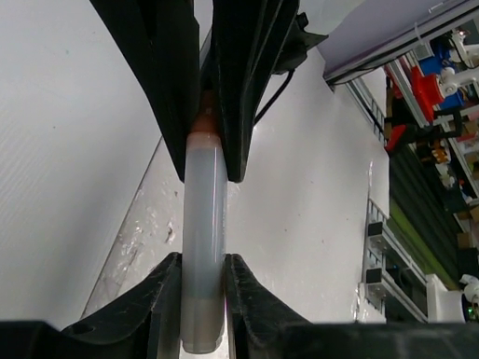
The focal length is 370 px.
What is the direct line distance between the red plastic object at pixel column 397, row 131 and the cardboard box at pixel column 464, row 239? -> approx. 528.0 centimetres
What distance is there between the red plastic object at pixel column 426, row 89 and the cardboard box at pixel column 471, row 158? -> approx. 389.3 centimetres
